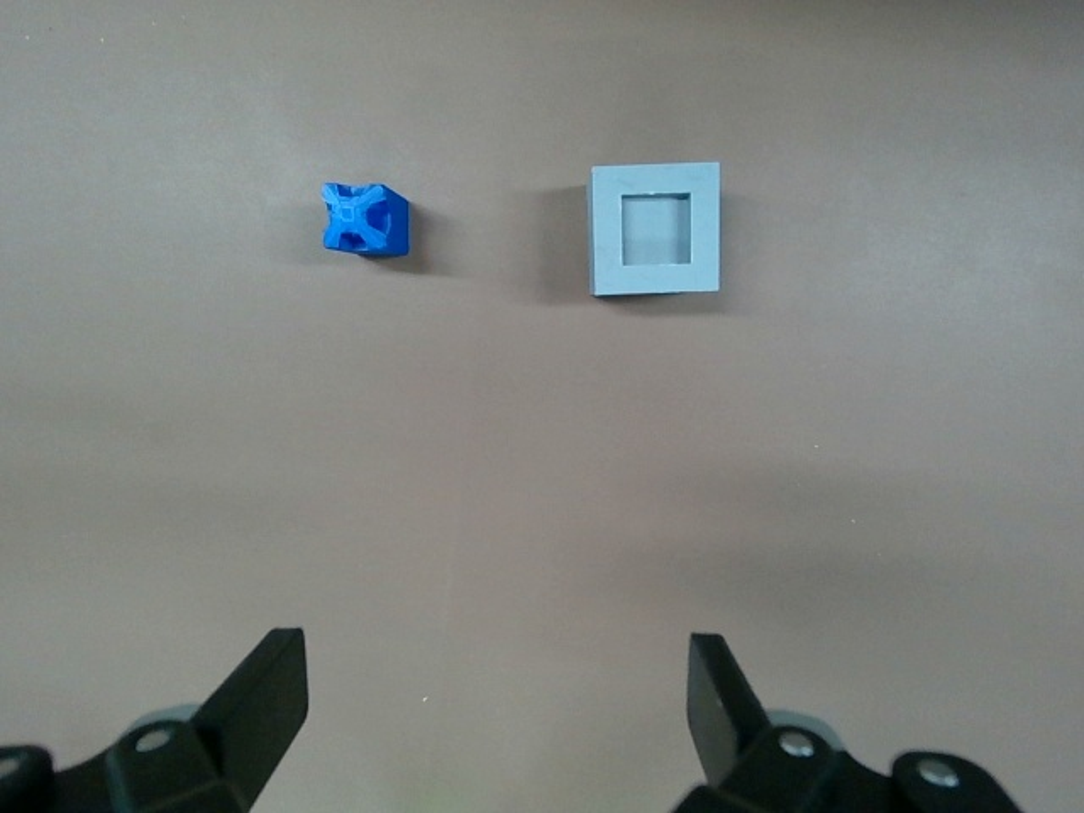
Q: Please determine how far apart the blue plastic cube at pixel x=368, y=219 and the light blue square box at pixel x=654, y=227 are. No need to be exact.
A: 21 cm
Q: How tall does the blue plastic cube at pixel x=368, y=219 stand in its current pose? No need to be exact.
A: 7 cm
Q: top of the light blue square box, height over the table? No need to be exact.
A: 8 cm
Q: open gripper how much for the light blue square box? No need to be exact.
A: 9 cm
